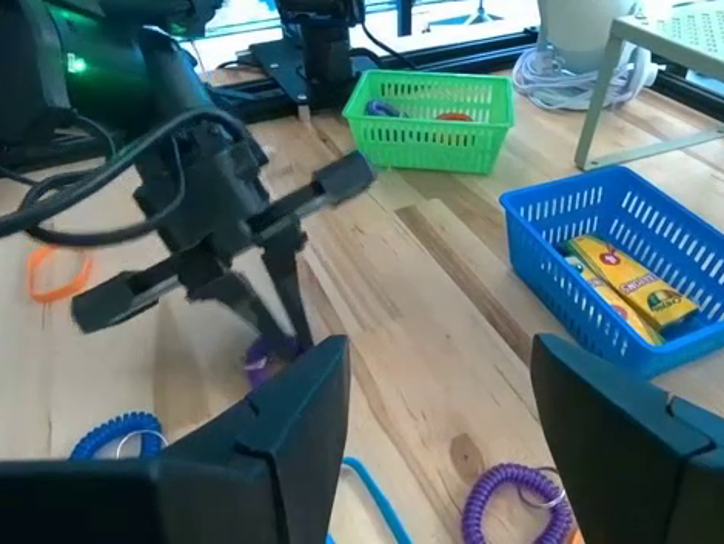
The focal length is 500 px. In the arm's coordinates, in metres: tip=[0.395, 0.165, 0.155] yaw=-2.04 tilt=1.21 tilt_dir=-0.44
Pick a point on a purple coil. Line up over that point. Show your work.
Purple coil: pixel (507, 473)
Where the gripper would land: below the image
Offset right in the image ≈ 0.032 m
Offset up in the image ≈ 0.051 m
Image right, in the arm's axes = (cos(yaw), sin(yaw)) = (cos(-2.04), sin(-2.04)) = (-0.452, -0.892)
Image up, in the arm's axes = (-sin(yaw), cos(yaw)) = (0.892, -0.452)
Move = offset right × image right + offset up × image up = 0.032 × (-0.452, -0.892) + 0.051 × (0.892, -0.452) = (0.031, -0.052) m
Goal = tip + move = (0.395, 0.165) + (0.031, -0.052) = (0.426, 0.113) m
Length of the move = √(0.031² + (-0.052)²) = 0.061 m
Lined up before the move (within 0.02 m)? 0.061 ≥ 0.02, so no
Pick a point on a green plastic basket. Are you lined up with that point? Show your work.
Green plastic basket: pixel (415, 142)
Where the gripper would land: below the image
Offset right in the image ≈ -0.009 m
Offset up in the image ≈ 0.350 m
Image right, in the arm's axes = (cos(yaw), sin(yaw)) = (cos(-2.04), sin(-2.04)) = (-0.452, -0.892)
Image up, in the arm's axes = (-sin(yaw), cos(yaw)) = (0.892, -0.452)
Move = offset right × image right + offset up × image up = -0.009 × (-0.452, -0.892) + 0.350 × (0.892, -0.452) = (0.316, -0.150) m
Goal = tip + move = (0.395, 0.165) + (0.316, -0.150) = (0.711, 0.015) m
Length of the move = √(0.316² + (-0.150)²) = 0.350 m
Lined up (within 0.02 m)? 0.350 ≥ 0.02, so no
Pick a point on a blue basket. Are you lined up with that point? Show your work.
Blue basket: pixel (603, 204)
Where the gripper would land: below the image
Offset right in the image ≈ 0.135 m
Offset up in the image ≈ 0.254 m
Image right, in the arm's axes = (cos(yaw), sin(yaw)) = (cos(-2.04), sin(-2.04)) = (-0.452, -0.892)
Image up, in the arm's axes = (-sin(yaw), cos(yaw)) = (0.892, -0.452)
Move = offset right × image right + offset up × image up = 0.135 × (-0.452, -0.892) + 0.254 × (0.892, -0.452) = (0.166, -0.235) m
Goal = tip + move = (0.395, 0.165) + (0.166, -0.235) = (0.561, -0.070) m
Length of the move = √(0.166² + (-0.235)²) = 0.288 m
Lined up (within 0.02 m)? 0.288 ≥ 0.02, so no
